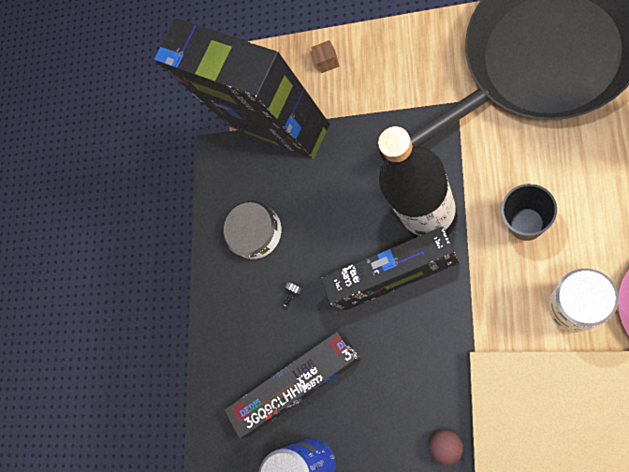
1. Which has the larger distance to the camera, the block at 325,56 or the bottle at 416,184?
the block
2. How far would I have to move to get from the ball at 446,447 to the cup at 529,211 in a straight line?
332 millimetres
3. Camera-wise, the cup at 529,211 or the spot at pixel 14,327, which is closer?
the cup at 529,211
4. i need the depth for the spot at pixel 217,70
737 millimetres
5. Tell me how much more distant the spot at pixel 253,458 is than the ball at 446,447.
115 millimetres
